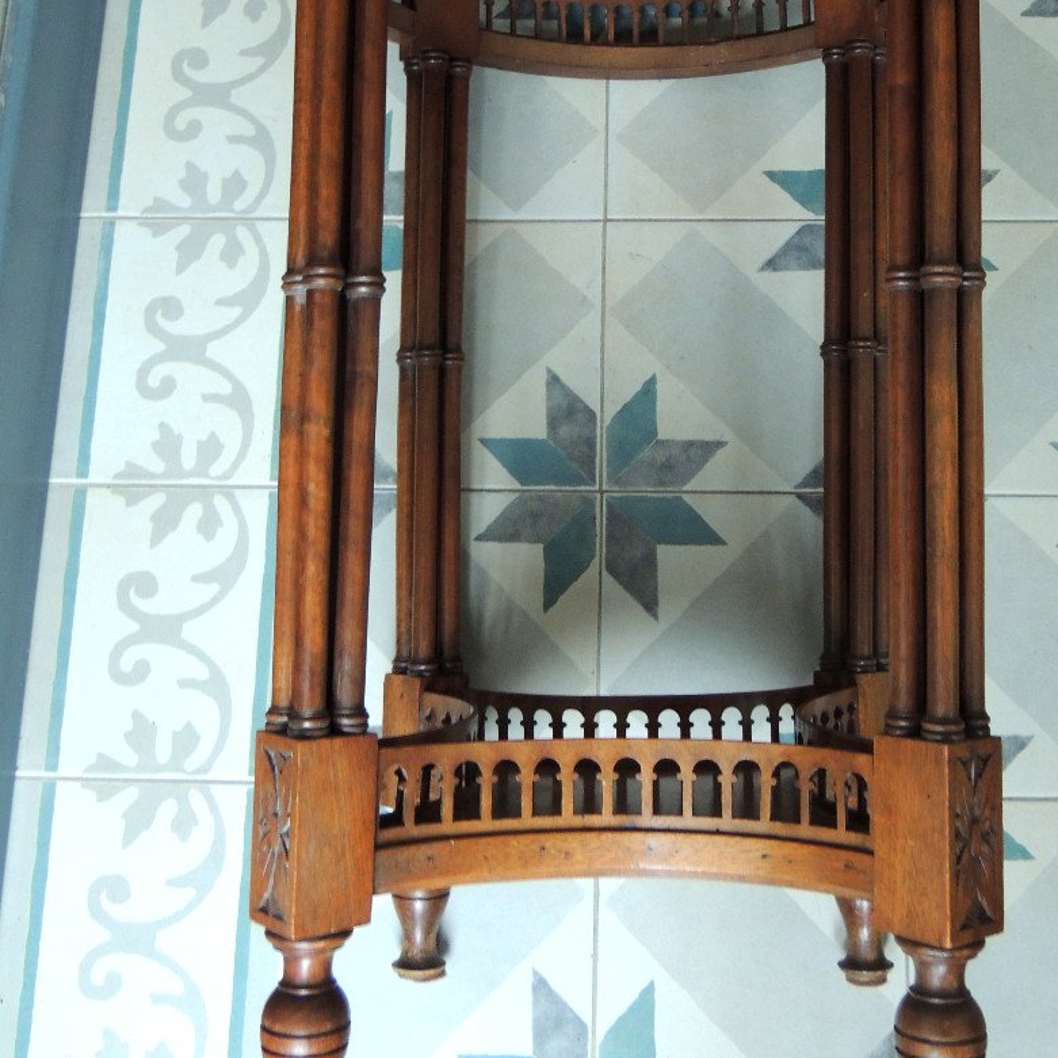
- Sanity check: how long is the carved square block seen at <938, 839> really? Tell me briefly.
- Probably 9.7 cm.
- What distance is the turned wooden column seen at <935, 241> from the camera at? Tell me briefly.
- About 112.8 cm from the camera.
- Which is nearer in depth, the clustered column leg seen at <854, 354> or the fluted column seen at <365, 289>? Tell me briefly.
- Going with the fluted column.
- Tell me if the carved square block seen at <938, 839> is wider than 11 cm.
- No.
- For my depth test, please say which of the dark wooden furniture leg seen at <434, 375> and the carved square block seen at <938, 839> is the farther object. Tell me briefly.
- The more distant is the dark wooden furniture leg.
